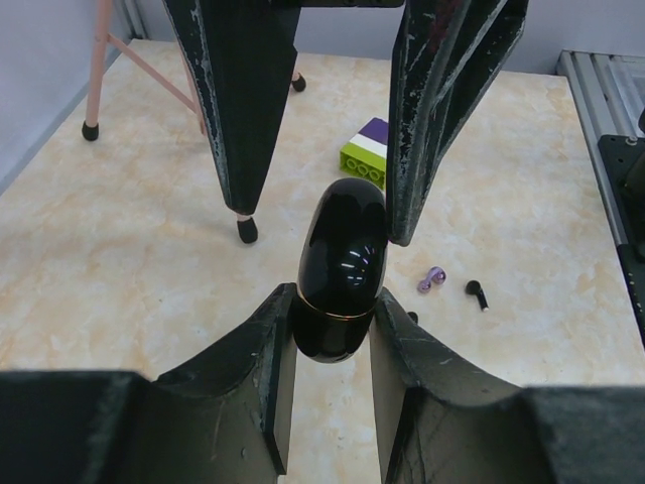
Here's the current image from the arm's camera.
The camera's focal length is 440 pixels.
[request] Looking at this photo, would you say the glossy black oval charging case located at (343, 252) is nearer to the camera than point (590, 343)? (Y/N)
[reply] Y
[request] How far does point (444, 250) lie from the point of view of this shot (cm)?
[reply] 46.1 centimetres
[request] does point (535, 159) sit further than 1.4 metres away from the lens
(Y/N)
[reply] N
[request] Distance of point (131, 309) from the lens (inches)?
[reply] 16.8 inches
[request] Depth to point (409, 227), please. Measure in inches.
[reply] 4.6 inches
